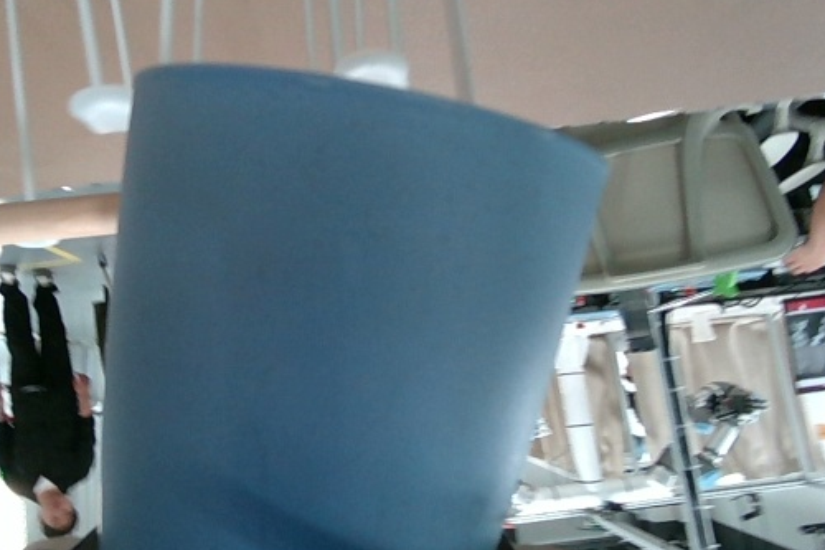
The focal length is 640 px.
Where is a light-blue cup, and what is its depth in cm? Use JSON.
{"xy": [348, 258], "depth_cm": 7.7}
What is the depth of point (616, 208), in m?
1.115
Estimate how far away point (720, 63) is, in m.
0.526
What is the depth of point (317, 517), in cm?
8.5
